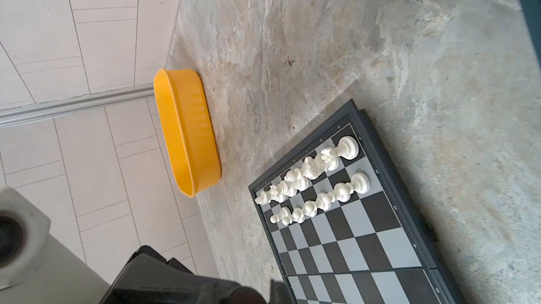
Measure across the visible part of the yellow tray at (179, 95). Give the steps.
Actual span ~ 21.8 cm
Opposite edges: (174, 70), (201, 189)
Span in pixels = sqrt((201 - 174)**2 + (189 - 70)**2) = 122 px
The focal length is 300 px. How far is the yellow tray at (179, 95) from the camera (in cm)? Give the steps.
Distance = focal length * actual span / span in pixels = 300 * 21.8 / 122 = 53.6 cm
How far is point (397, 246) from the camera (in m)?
0.230
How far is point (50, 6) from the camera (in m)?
0.547
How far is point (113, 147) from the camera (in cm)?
87.5
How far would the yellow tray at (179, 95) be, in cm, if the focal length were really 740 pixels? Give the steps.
Distance = focal length * actual span / span in pixels = 740 * 21.8 / 122 = 132.2 cm
